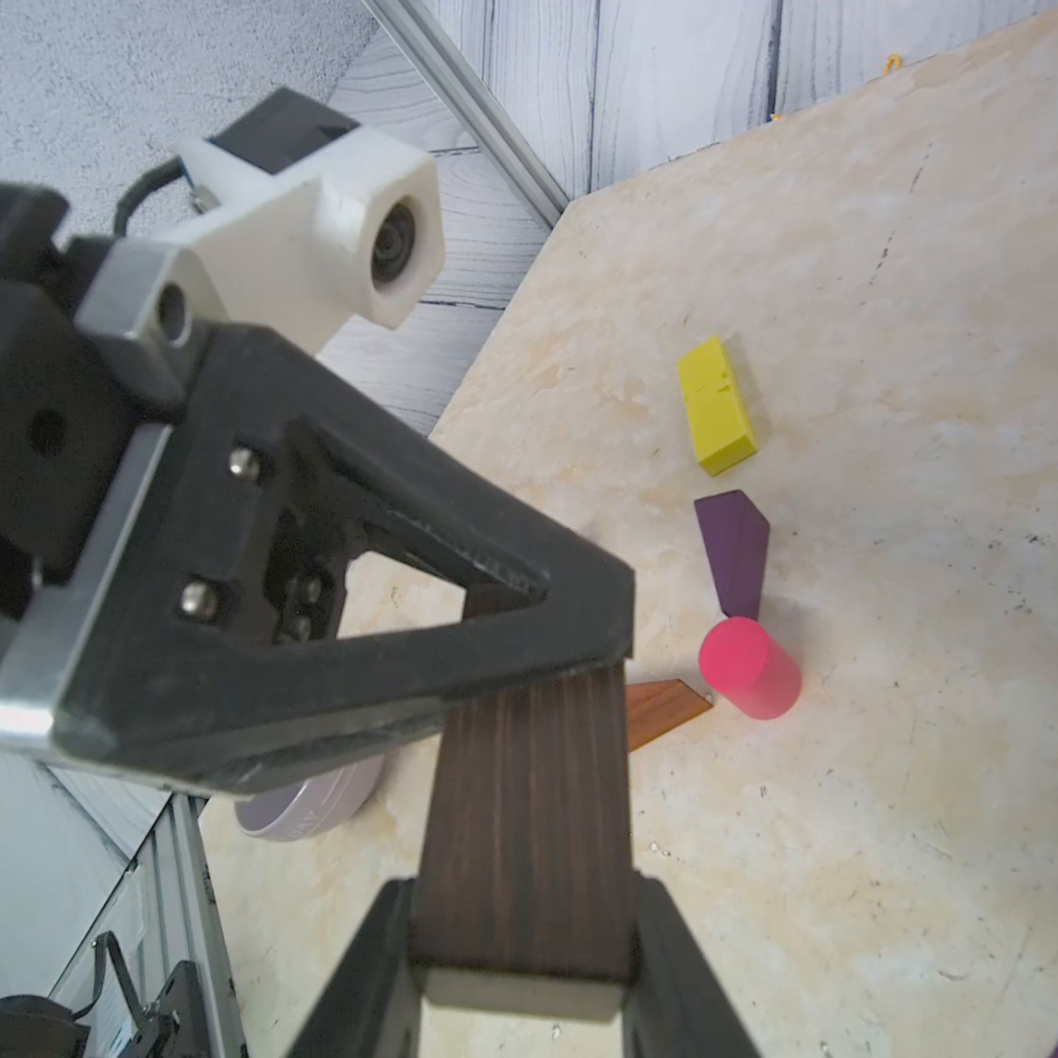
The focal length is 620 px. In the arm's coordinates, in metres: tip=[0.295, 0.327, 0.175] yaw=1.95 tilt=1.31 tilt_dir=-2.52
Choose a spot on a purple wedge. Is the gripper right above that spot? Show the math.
Purple wedge: at (731, 549)
Where the gripper would land: (889, 1025)
Gap right in the picture ≈ 0.001 m
Gap up in the picture ≈ 0.155 m
Picture right, in the arm's axes = (cos(yaw), sin(yaw)) = (cos(1.95), sin(1.95)) = (-0.370, 0.929)
Picture up, in the arm's axes = (-sin(yaw), cos(yaw)) = (-0.929, -0.370)
Move = gap right × picture right + gap up × picture up = 0.001 × (-0.370, 0.929) + 0.155 × (-0.929, -0.370) = (-0.144, -0.056) m
Goal = tip + move = (0.295, 0.327) + (-0.144, -0.056) = (0.151, 0.271) m
Length of the move = √((-0.144)² + (-0.056)²) = 0.155 m
Lined up (within 0.02 m)? 0.155 ≥ 0.02, so no
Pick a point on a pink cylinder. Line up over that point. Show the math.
Pink cylinder: at (750, 671)
Where the gripper would land: (889, 1025)
Gap right in the picture ≈ -0.003 m
Gap up in the picture ≈ 0.098 m
Picture right, in the arm's axes = (cos(yaw), sin(yaw)) = (cos(1.95), sin(1.95)) = (-0.370, 0.929)
Picture up, in the arm's axes = (-sin(yaw), cos(yaw)) = (-0.929, -0.370)
Move = gap right × picture right + gap up × picture up = -0.003 × (-0.370, 0.929) + 0.098 × (-0.929, -0.370) = (-0.090, -0.039) m
Goal = tip + move = (0.295, 0.327) + (-0.090, -0.039) = (0.205, 0.288) m
Length of the move = √((-0.090)² + (-0.039)²) = 0.098 m
Lined up before moving (within 0.02 m)? 0.098 ≥ 0.02, so no
